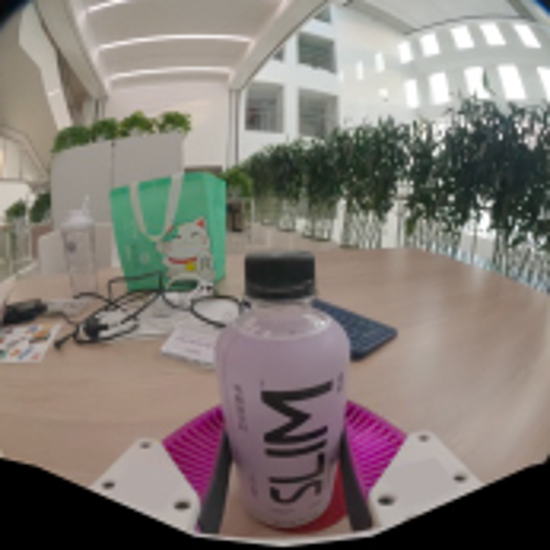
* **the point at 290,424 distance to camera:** 4 in
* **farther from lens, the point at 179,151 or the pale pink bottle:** The point at 179,151
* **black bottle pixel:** No black bottle in this image
